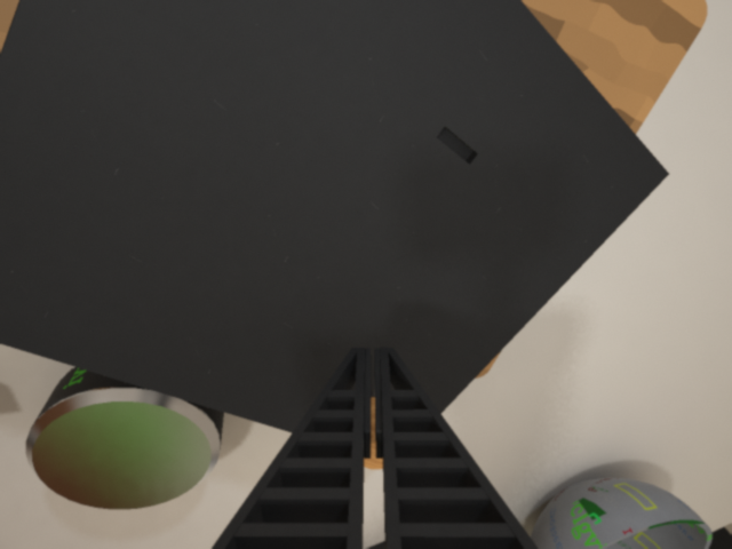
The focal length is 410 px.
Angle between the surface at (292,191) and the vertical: 90 deg
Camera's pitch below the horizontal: 58 deg
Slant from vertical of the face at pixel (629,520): 2 deg
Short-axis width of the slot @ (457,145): 5 mm
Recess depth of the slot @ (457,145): 4 mm
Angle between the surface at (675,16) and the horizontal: 0 deg
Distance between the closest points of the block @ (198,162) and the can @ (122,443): 10 mm
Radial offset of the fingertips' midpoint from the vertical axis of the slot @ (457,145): 63 mm
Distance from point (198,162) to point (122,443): 143 mm
